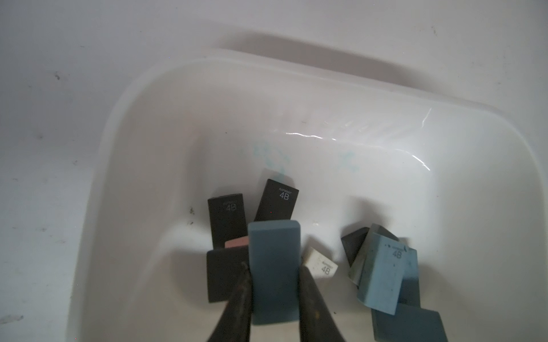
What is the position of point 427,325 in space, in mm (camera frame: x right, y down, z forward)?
(108, 103, 133)

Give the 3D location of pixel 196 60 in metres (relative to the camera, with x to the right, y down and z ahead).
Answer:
(-0.036, -0.047, 0.091)

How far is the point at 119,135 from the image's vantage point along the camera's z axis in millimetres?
84

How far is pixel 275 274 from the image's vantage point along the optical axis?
0.289 feet

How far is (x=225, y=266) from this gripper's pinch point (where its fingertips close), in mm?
30

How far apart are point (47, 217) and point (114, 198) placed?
97 mm

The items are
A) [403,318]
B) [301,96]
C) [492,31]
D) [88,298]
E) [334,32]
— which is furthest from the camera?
[492,31]

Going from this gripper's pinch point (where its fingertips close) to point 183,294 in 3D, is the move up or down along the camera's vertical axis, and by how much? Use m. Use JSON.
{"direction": "down", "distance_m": 0.034}

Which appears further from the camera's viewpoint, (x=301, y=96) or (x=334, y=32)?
(x=334, y=32)

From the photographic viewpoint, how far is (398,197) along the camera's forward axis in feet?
0.56

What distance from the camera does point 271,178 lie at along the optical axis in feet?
0.50

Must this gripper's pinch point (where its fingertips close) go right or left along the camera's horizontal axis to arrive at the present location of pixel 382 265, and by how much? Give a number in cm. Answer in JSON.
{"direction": "right", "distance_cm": 7.4}

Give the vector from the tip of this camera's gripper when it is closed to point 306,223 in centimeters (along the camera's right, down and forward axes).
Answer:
(2.7, -0.8, 6.0)

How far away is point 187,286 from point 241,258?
60mm

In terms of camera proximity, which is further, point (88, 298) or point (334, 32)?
point (334, 32)

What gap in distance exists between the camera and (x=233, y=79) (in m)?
0.10

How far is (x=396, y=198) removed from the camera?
169 mm

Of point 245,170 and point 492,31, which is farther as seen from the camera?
point 492,31

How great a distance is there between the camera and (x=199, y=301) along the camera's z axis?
0.450 ft

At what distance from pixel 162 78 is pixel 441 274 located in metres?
0.24

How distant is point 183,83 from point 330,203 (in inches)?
5.16

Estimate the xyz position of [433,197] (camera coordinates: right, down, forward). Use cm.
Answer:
(14.4, 2.5, 17.2)

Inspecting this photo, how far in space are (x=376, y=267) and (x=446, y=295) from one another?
0.271 feet

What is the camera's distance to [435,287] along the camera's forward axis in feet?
0.53

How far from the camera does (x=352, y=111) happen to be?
12.6 cm

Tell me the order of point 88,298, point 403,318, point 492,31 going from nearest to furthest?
point 88,298 < point 403,318 < point 492,31

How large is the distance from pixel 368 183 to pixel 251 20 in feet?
0.55
